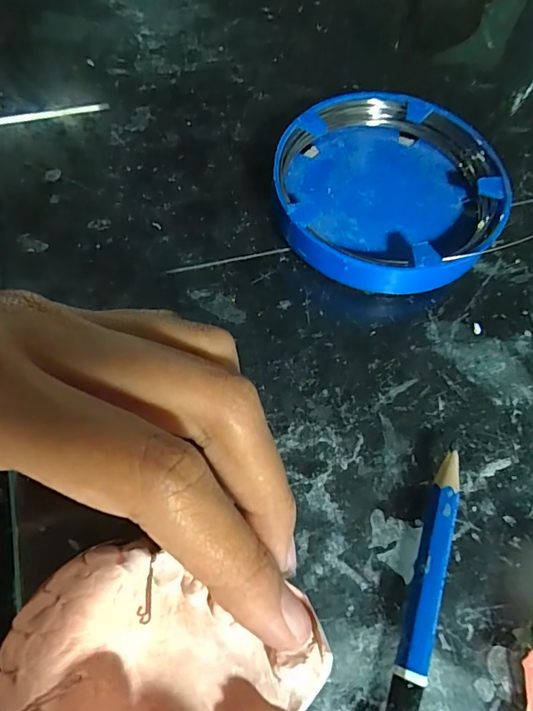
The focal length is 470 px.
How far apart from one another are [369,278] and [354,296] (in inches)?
0.40

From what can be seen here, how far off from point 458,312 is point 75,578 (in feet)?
0.446

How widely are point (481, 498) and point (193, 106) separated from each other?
0.574 feet

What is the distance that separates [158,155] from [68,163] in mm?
34

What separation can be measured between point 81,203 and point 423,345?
129 millimetres

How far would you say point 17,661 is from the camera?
0.309ft

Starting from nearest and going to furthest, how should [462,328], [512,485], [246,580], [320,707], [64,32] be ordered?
[246,580] → [320,707] → [512,485] → [462,328] → [64,32]

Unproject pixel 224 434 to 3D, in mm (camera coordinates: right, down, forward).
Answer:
(-9, 16, 97)

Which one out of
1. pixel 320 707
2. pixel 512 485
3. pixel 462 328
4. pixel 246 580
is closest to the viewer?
pixel 246 580

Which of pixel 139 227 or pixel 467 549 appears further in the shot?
pixel 139 227

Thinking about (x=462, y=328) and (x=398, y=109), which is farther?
(x=398, y=109)

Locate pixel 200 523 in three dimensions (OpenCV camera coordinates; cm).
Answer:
(-1.1, 2.9, 8.0)

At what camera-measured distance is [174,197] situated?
6.74 inches

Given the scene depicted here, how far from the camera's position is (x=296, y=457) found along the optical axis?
0.136m

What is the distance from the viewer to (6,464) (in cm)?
7.8

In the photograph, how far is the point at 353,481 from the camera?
0.134m

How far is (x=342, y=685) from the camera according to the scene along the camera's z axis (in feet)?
0.373

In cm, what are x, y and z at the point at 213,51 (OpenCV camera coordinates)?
(-2.3, -13.2, 20.5)

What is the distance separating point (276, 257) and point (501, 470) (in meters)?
0.099

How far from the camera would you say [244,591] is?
0.083m

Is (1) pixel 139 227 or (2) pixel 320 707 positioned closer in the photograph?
(2) pixel 320 707

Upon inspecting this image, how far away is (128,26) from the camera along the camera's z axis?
206 millimetres

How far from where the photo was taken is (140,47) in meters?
0.202
